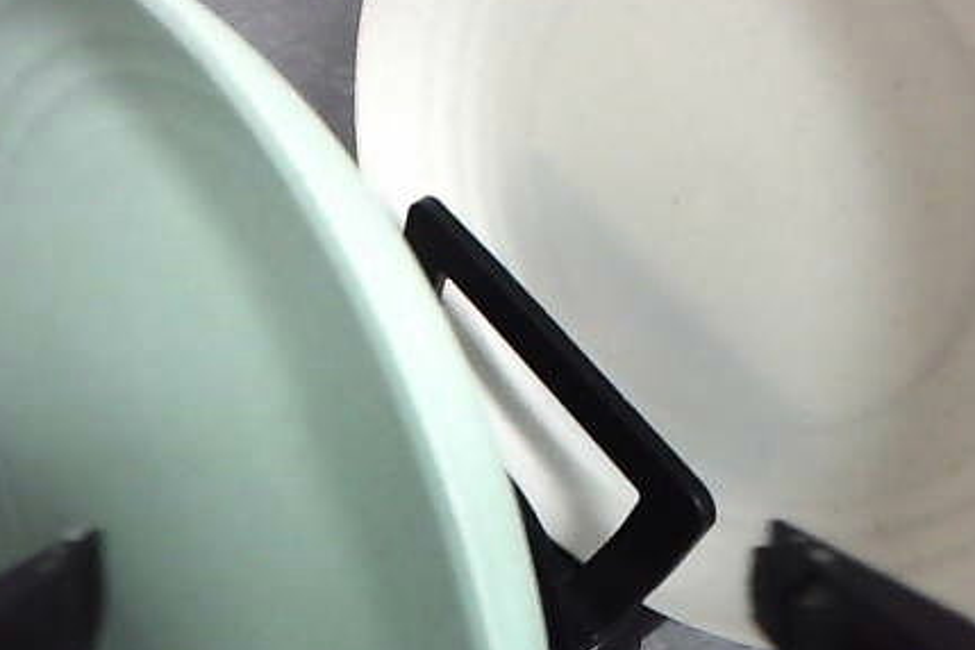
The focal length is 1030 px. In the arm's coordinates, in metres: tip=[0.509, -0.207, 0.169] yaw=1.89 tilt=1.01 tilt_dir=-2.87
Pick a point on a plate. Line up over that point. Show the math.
Plate: at (771, 82)
Going straight down, the gripper lands at: (432, 560)
Offset right in the image ≈ 0.073 m
Offset up in the image ≈ 0.118 m
Image right, in the arm's axes = (cos(yaw), sin(yaw)) = (cos(1.89), sin(1.89)) = (-0.314, 0.949)
Image up, in the arm's axes = (-sin(yaw), cos(yaw)) = (-0.949, -0.314)
Move = offset right · image right + offset up · image up = 0.073 · (-0.314, 0.949) + 0.118 · (-0.949, -0.314) = (-0.135, 0.032) m
Goal = tip + move = (0.509, -0.207) + (-0.135, 0.032) = (0.374, -0.175) m
Distance to move = √((-0.135)² + 0.032²) = 0.139 m
Lined up already (within 0.02 m)? 0.139 ≥ 0.02, so no
